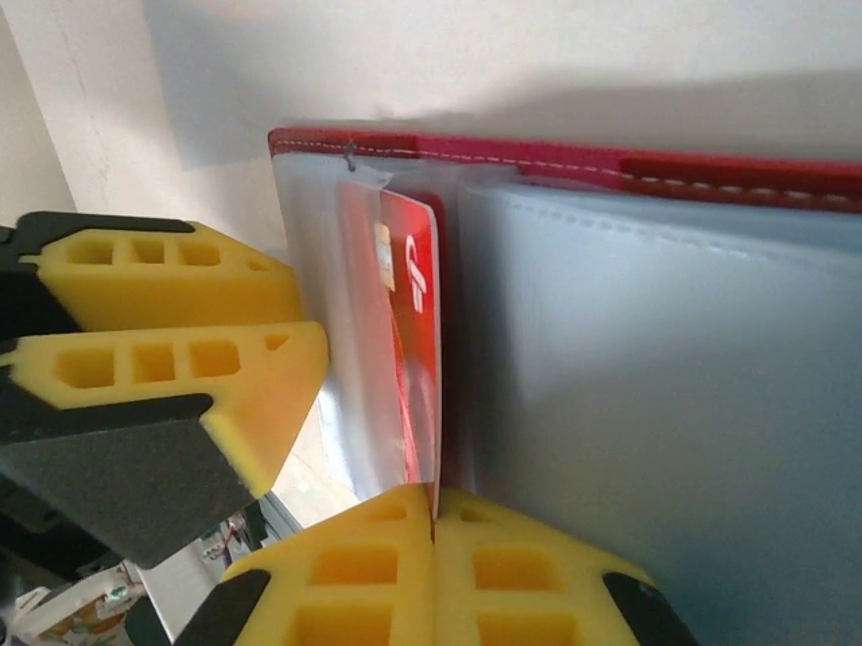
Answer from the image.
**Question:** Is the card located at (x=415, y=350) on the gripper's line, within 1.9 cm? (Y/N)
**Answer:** N.

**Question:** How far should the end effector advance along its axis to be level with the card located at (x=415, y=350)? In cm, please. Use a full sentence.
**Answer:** The forward offset of the card located at (x=415, y=350) from the gripper's fingertips along the approach axis is 0.7 cm.

